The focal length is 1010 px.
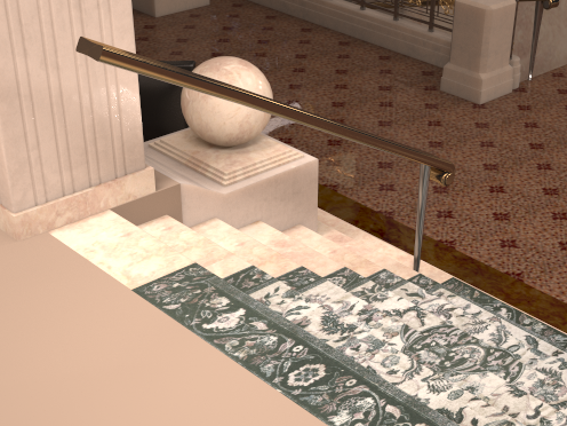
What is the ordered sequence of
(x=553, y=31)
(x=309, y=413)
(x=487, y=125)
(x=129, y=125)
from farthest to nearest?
(x=553, y=31), (x=487, y=125), (x=129, y=125), (x=309, y=413)

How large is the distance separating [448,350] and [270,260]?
108 centimetres

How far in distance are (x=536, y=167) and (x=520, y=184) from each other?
1.11 feet

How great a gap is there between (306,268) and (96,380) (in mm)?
1477

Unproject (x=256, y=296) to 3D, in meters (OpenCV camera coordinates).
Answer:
(-0.12, 0.36, 4.37)

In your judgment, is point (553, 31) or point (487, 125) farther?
point (553, 31)

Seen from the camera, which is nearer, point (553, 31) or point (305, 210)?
point (305, 210)

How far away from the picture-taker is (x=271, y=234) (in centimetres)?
538

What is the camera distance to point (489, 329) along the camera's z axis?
480cm

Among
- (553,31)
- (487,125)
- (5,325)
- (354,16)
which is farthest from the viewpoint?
(553,31)

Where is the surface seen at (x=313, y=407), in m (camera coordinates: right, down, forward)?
(0.11, 0.68, 3.47)

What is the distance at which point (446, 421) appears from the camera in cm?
340

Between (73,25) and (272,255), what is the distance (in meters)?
1.41

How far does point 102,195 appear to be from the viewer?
474 cm

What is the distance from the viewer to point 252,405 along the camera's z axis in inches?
137

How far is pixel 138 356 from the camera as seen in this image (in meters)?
3.75

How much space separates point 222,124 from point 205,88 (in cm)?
133

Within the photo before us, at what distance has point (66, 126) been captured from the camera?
4.52m

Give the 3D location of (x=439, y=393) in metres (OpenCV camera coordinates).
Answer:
(0.59, 0.68, 3.76)

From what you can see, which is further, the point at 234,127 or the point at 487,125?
the point at 487,125

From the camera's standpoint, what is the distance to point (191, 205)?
5.14 metres

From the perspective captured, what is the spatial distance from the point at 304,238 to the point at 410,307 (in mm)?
1031

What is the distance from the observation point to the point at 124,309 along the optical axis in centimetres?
403
